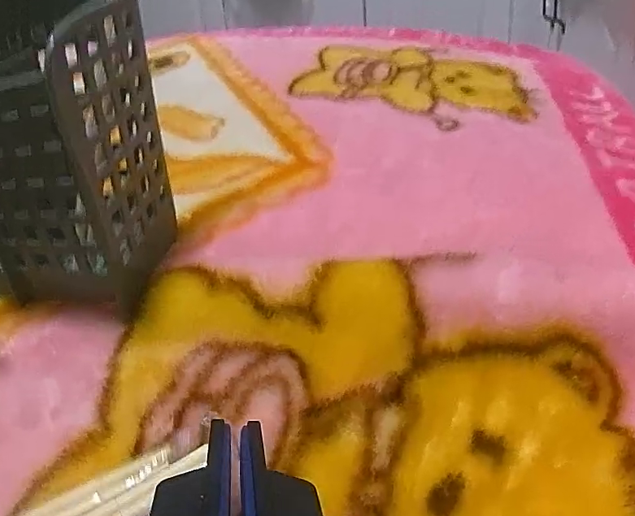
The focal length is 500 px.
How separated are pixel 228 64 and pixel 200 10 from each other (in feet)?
3.47

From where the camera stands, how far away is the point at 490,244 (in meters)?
0.23

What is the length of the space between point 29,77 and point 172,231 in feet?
0.38

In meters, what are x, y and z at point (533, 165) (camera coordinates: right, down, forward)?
(0.138, -0.060, 0.293)

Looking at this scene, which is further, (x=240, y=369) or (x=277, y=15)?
(x=277, y=15)

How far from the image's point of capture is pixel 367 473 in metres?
0.14

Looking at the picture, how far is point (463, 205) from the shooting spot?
25.4cm

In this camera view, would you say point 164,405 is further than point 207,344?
No

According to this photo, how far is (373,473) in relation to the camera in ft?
0.47

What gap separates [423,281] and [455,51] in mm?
406

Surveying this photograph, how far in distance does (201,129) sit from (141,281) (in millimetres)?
168

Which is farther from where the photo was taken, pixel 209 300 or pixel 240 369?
pixel 209 300

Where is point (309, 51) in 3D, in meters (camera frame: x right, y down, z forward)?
(-0.002, -0.216, 0.492)

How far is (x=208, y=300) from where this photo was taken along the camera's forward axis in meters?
0.20

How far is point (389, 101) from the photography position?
37.1 cm

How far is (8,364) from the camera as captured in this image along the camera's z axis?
17.6 centimetres

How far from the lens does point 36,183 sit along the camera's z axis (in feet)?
0.53

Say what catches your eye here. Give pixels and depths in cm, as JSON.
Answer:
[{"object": "pink blanket", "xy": [522, 235], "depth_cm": 23.4}]
